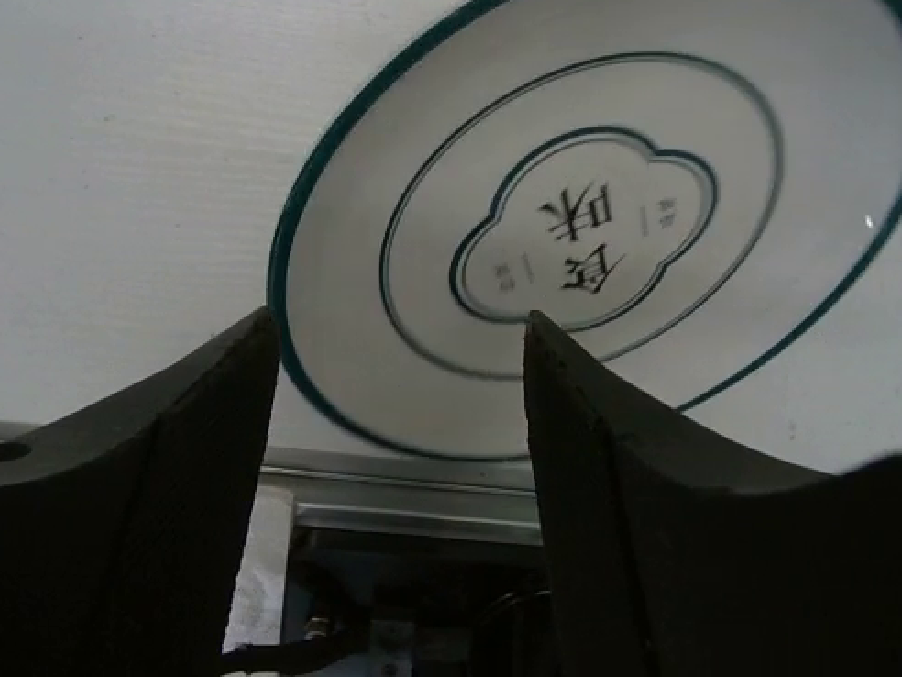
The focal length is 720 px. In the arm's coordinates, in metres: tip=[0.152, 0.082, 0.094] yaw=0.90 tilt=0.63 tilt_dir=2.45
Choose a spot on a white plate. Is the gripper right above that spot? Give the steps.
White plate: at (659, 144)
Where the gripper would land: (407, 217)
Offset right in the image ≈ 0.087 m
Offset up in the image ≈ 0.026 m
Image right, in the arm's axes = (cos(yaw), sin(yaw)) = (cos(0.90), sin(0.90)) = (0.622, 0.783)
Image up, in the arm's axes = (-sin(yaw), cos(yaw)) = (-0.783, 0.622)
Move = offset right × image right + offset up × image up = 0.087 × (0.622, 0.783) + 0.026 × (-0.783, 0.622) = (0.034, 0.084) m
New position = tip + move = (0.152, 0.082) + (0.034, 0.084) = (0.186, 0.166) m
Length of the move = √(0.034² + 0.084²) = 0.091 m
Lined up (within 0.02 m)? 0.091 ≥ 0.02, so no
